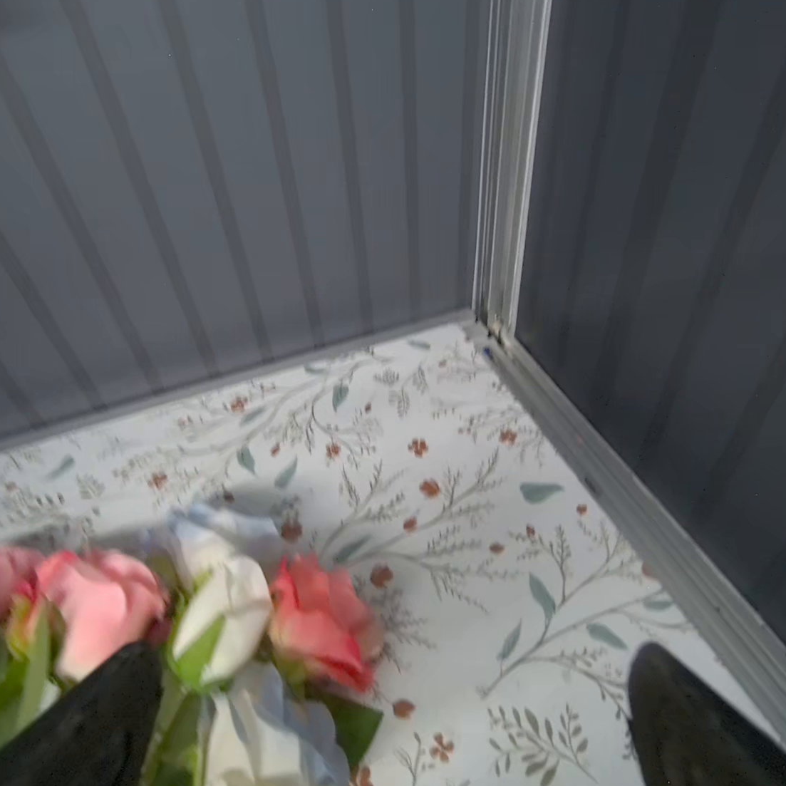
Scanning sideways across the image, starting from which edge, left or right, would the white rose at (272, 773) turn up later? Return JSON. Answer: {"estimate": "right"}
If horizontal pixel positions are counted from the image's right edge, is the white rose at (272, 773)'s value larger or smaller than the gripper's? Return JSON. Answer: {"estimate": "larger"}
